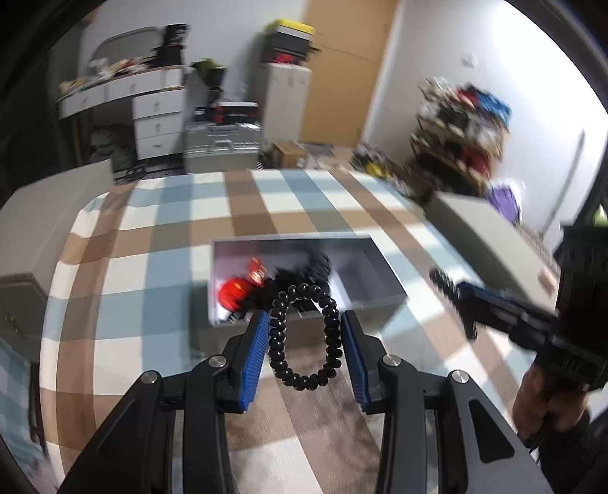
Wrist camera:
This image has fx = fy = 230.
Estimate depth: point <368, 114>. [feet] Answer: The depth is 6.7 feet.
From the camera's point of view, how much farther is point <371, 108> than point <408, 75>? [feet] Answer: Just about 1.6 feet.
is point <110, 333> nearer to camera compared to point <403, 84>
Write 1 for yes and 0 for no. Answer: 1
